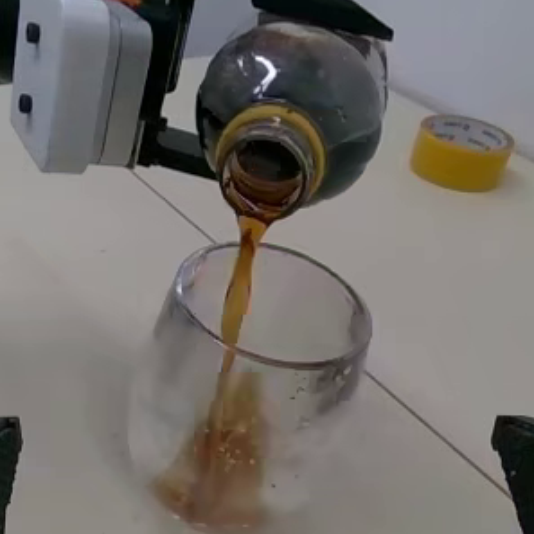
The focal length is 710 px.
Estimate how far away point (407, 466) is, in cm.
37.8
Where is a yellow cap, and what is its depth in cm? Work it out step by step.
Pixel: (459, 151)
Edge pixels: (415, 140), (503, 165)
Size in pixels = sqrt((503 - 415)^2 + (165 - 140)^2) = 91 px
Real size ≈ 7.9 cm
Distance from the camera = focal length * real size / size in pixels = 710 * 7.9 / 91 = 61.6 cm
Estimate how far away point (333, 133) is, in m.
0.188
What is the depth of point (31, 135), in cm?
21.2
